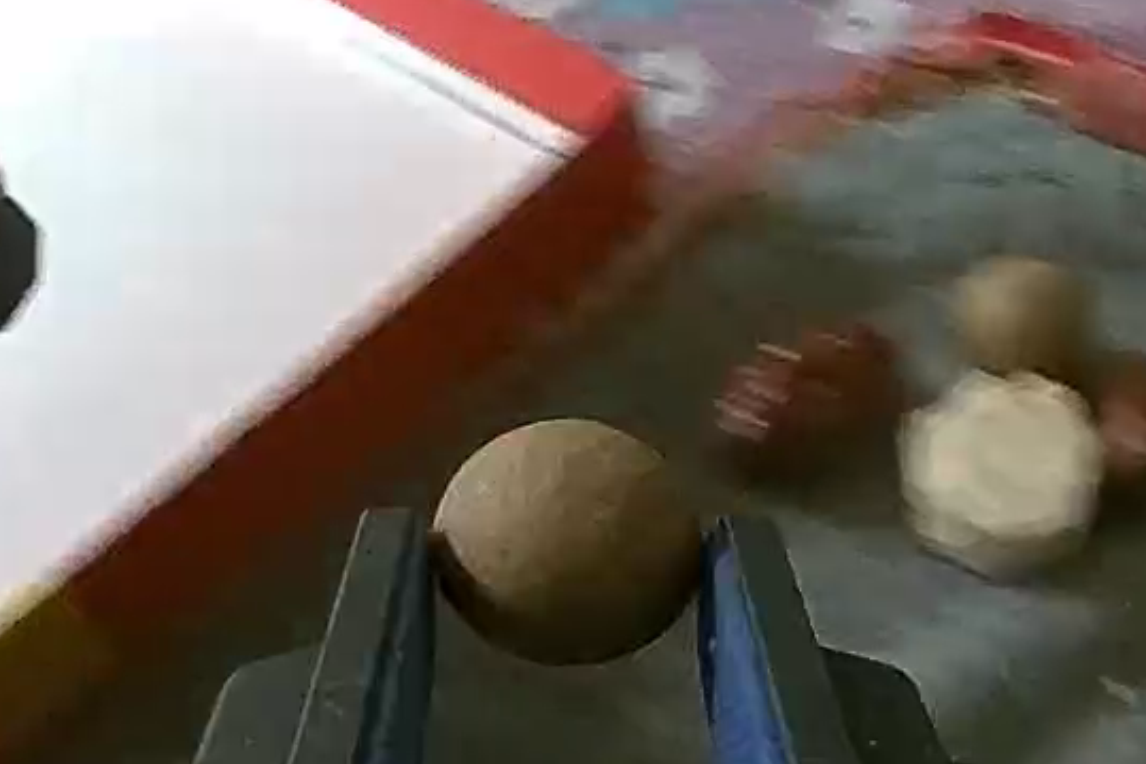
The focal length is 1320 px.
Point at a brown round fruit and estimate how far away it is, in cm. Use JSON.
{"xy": [558, 520], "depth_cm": 11.5}
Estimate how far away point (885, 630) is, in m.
0.178
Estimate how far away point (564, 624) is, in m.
0.111
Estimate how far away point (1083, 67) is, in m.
0.242
